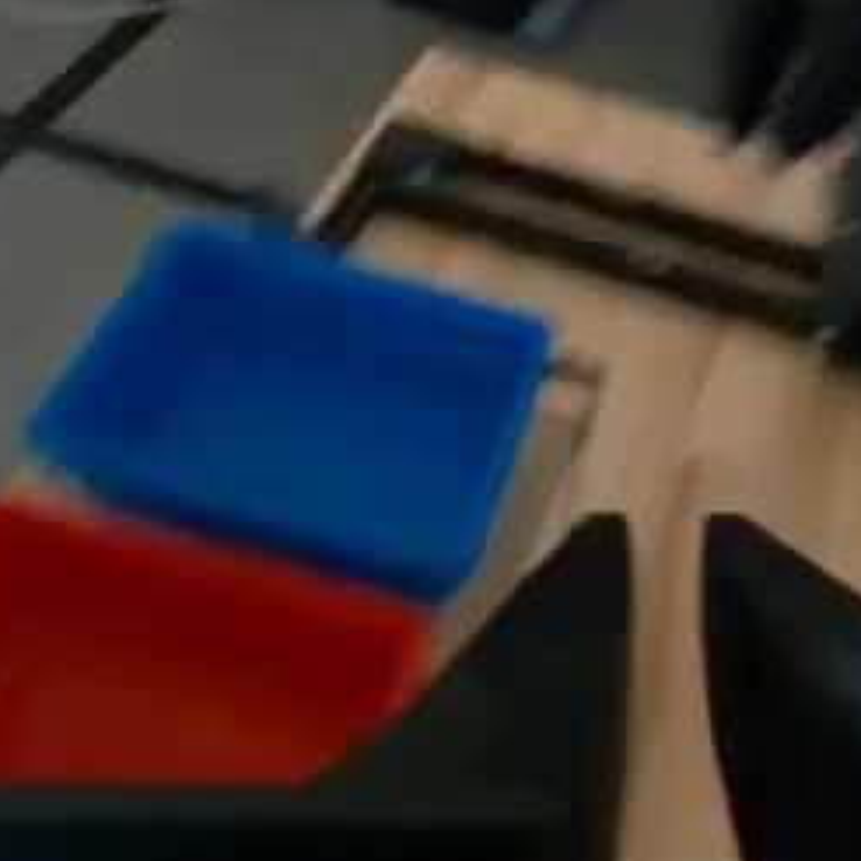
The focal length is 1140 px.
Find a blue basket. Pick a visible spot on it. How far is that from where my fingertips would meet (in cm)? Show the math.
Where the fingertips would meet: at (683, 576), depth ≈ 11.0 cm
Blue basket: at (295, 397), depth ≈ 45.6 cm
Ahead = object depth - fingertip depth = 45.6 - 11.0 = 34.6 cm
Right of the fingertips ≈ -12.4 cm
Down from the fingertips ≈ -1.1 cm
Straight-line distance = √(ahead² + right² + down²) = √(34.6² + (-12.4)² + (-1.1)²) = 36.8 cm
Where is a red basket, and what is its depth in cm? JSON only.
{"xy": [85, 649], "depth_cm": 36.5}
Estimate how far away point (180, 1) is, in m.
2.333
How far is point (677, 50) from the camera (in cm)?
242.0
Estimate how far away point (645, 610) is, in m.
0.595
